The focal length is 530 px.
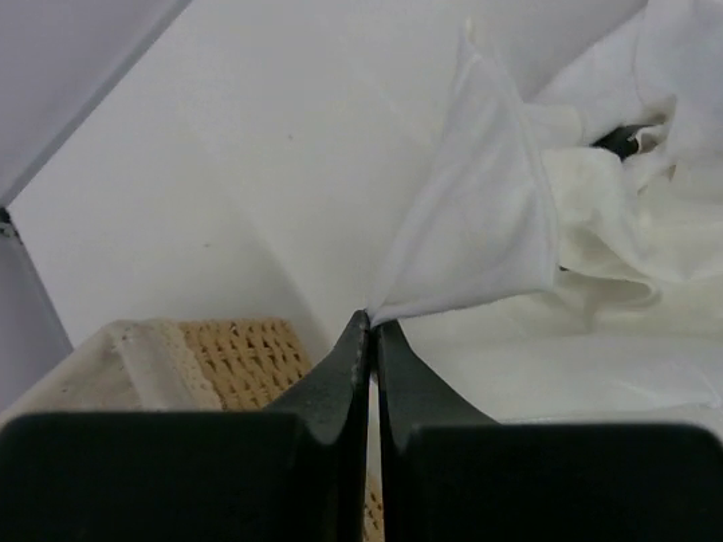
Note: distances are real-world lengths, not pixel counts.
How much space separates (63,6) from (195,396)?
432 millimetres

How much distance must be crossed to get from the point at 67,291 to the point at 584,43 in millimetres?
552

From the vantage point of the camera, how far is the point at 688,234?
298mm

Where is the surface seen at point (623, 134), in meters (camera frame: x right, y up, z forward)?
(0.174, 0.090, 0.339)

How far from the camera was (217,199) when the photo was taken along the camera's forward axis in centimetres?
50.1

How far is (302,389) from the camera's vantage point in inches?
3.58

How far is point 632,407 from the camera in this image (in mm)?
346

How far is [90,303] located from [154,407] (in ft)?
1.045

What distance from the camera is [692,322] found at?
0.315 meters

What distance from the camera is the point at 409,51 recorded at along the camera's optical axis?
0.436 metres

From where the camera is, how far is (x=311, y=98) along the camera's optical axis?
0.470 m

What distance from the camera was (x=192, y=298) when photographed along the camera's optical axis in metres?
0.503

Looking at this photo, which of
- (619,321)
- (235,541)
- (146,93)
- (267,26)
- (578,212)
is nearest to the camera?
(235,541)

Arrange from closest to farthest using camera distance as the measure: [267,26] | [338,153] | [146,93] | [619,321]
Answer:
[619,321], [338,153], [267,26], [146,93]

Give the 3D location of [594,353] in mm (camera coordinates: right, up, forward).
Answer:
(157, -55, 350)

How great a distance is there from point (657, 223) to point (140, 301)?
1.504 ft

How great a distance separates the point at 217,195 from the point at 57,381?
0.235m

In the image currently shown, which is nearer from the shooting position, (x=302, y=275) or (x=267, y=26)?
(x=302, y=275)

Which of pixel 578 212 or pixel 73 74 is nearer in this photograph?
pixel 578 212

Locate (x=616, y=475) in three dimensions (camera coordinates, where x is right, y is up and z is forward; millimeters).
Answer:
(16, -13, 32)

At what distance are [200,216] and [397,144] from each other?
206mm

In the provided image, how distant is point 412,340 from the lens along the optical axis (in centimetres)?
41.0
